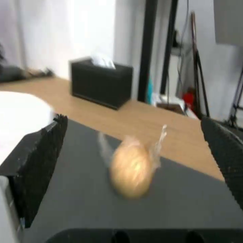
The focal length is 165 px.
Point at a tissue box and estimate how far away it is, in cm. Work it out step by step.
Pixel: (100, 84)
Endpoints: (70, 77), (131, 89)
Apparent size = √((131 − 70)² + (89 − 77)²) = 62 px
Physical size ≈ 22.6 cm
Distance = focal length × physical size ÷ apparent size = 165 × 22.6 ÷ 62 = 60.1 cm
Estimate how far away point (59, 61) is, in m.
0.778
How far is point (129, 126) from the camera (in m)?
0.478
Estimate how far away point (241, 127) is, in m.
2.435
